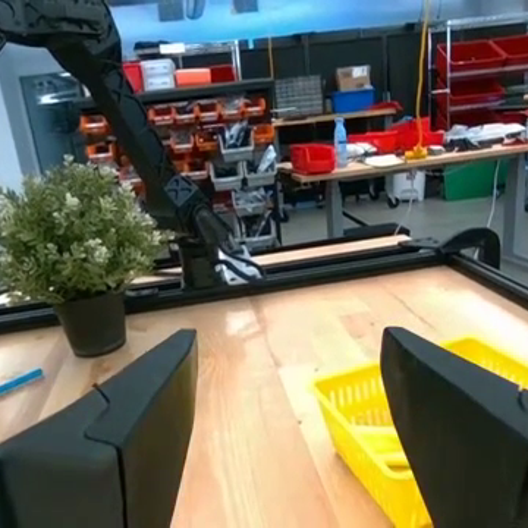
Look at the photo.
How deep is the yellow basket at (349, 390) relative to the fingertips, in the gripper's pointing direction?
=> 20.8 centimeters
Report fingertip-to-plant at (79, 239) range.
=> 42.6 centimeters
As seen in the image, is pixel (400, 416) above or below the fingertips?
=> Below
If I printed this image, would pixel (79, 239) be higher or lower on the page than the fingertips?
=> Higher
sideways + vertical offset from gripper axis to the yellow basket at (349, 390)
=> Right by 7.0 centimeters, then down by 16.0 centimeters
